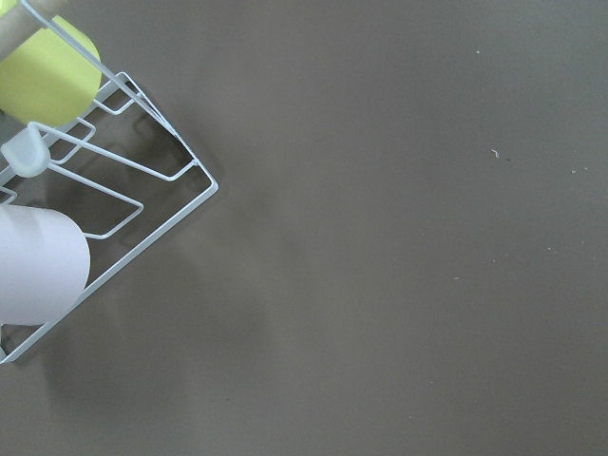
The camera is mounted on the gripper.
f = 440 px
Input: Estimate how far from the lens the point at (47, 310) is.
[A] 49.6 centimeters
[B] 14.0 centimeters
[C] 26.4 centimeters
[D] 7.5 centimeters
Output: [C]
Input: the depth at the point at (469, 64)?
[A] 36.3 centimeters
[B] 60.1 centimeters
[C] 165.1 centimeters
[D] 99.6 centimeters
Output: [A]
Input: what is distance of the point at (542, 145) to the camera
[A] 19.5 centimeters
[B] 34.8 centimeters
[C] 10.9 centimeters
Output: [B]
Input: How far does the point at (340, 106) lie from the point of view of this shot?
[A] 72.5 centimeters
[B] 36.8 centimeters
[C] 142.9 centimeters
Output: [B]
